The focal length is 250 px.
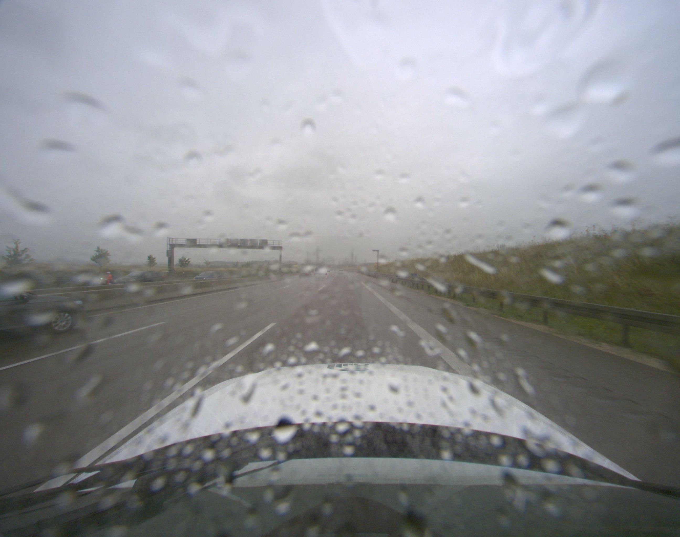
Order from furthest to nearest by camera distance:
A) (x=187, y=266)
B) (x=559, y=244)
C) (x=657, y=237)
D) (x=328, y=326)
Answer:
(x=187, y=266) → (x=559, y=244) → (x=657, y=237) → (x=328, y=326)

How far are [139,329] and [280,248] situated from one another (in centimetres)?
3899

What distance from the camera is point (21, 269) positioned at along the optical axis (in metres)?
28.7

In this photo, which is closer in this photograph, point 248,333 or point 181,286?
point 248,333

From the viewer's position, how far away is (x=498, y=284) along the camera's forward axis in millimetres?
14356

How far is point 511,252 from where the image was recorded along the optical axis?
59.9ft

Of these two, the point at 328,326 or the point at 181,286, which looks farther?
the point at 181,286

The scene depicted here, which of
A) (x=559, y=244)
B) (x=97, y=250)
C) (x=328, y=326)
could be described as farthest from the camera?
(x=97, y=250)

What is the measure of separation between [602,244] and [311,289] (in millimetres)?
72093

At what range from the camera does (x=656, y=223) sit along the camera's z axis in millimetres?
10343

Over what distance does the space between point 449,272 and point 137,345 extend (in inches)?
916

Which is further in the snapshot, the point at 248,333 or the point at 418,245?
the point at 418,245

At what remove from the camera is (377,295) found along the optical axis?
1489cm

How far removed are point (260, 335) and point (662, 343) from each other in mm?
9200

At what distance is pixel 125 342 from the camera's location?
18.0ft

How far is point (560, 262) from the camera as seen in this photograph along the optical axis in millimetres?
12596

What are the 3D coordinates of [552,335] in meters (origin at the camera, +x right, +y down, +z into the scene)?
(4.59, 1.50, 5.63)

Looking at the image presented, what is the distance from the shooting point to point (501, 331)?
19.7 feet

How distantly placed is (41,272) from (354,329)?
1508 inches

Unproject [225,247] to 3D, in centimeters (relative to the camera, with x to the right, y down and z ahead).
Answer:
(-2043, -334, 4369)

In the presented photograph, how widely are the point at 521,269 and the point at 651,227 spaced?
4843mm

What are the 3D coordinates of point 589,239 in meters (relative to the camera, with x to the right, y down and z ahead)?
(12.60, -1.43, 13.12)

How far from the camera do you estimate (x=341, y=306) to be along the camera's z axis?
10686 millimetres
